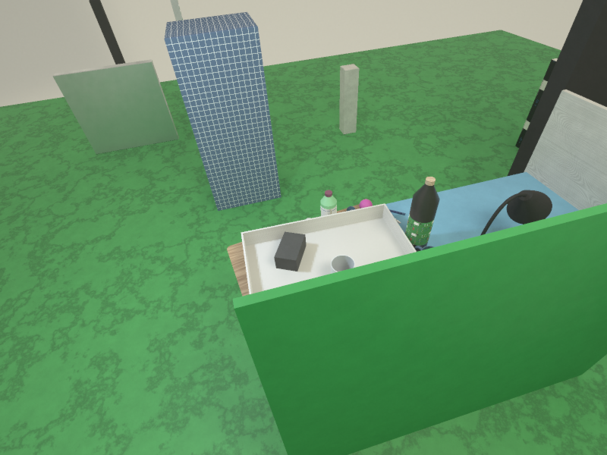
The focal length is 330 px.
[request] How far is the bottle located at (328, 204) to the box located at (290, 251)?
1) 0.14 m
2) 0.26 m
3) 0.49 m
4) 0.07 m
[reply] 2
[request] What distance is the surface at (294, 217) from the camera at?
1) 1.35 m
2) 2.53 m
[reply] 2
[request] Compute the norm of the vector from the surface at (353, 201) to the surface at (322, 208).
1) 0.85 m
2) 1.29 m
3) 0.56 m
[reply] 2
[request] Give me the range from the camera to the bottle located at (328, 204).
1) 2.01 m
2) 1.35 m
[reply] 2
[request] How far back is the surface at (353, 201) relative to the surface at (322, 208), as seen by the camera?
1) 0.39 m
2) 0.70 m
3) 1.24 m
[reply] 3
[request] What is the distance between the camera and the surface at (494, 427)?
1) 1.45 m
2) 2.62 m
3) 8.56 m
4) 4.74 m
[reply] 1
